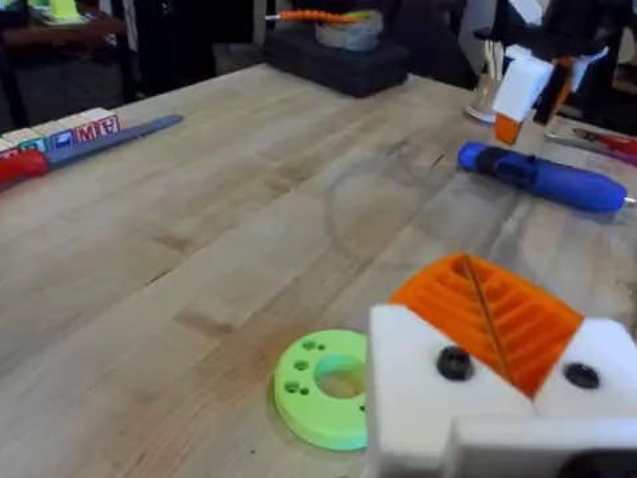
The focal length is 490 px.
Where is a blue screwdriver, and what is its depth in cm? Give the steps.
Position in the image: (578, 187)
Opposite edges: (547, 198), (556, 163)
Span in the image = √((556 - 547)² + (198 - 163)²) = 36 px
Actual span ≈ 4.4 cm
Distance from the camera = focal length · actual span / span in the image = 490 · 4.4 / 36 = 59.9 cm
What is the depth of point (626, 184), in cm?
68.8
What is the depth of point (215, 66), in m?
2.610
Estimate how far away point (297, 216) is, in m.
0.518
